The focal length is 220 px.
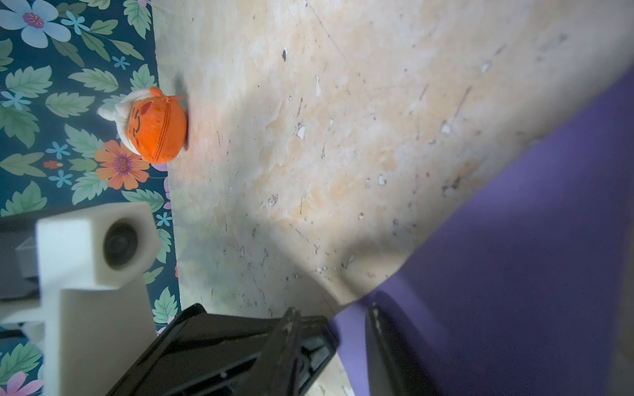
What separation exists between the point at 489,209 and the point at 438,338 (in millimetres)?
42

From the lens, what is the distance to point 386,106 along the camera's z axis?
8.7cm

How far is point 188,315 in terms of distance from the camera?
5.46 inches

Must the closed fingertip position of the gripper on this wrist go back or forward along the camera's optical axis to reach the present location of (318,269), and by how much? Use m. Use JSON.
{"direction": "forward", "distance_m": 0.029}

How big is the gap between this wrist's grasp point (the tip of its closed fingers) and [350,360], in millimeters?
26

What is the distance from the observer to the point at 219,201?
0.24 metres

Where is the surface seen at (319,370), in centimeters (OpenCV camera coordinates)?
(-0.3, 7.6, 10.2)

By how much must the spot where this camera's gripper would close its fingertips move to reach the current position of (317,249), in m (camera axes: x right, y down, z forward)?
(-0.006, -0.021, 0.029)

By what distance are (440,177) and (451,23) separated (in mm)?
44

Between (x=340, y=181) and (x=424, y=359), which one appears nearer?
(x=424, y=359)

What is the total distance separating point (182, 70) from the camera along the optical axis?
1.046 feet

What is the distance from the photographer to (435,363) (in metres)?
0.07

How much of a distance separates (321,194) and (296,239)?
0.121 feet

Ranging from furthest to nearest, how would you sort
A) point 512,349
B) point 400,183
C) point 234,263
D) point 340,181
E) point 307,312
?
point 234,263 > point 307,312 > point 340,181 > point 400,183 > point 512,349

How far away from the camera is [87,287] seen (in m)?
0.08

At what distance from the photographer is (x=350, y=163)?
10.2 cm

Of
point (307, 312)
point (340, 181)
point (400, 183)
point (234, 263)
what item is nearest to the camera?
point (400, 183)

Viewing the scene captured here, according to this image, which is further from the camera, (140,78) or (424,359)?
(140,78)

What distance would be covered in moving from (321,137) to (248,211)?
104 mm

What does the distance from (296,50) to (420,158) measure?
94mm

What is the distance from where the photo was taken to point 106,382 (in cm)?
9.6

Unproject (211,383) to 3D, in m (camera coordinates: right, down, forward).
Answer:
(-0.044, 0.068, 0.085)

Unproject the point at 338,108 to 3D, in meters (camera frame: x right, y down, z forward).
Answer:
(0.006, -0.037, 0.105)

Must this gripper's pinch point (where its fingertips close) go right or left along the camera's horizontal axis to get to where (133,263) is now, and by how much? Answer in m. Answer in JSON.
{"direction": "left", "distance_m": 0.087}

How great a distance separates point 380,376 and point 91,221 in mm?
111

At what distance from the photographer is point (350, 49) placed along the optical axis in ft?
0.32

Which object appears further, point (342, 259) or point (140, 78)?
point (140, 78)
